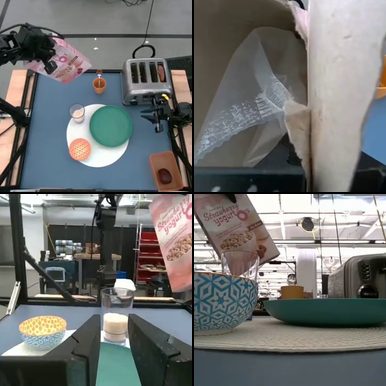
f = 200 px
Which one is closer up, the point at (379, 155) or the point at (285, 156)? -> the point at (285, 156)
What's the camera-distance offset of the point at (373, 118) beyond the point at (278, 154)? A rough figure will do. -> about 416 millimeters
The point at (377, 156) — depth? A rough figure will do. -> about 449 millimeters
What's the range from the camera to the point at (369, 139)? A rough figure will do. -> about 466 millimeters
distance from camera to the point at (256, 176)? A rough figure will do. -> about 35 millimeters
